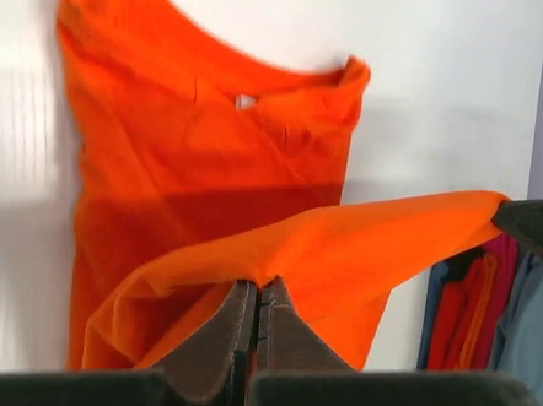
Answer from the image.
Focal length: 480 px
Q: Estimate the real-world distance between pixel <140, 3> and pixel <211, 207>. I need it in cm. No need to be exact. Tell me briefly.
A: The straight-line distance between pixel <140, 3> and pixel <211, 207> is 12 cm.
Q: Point to any shirt.
A: <197, 135>
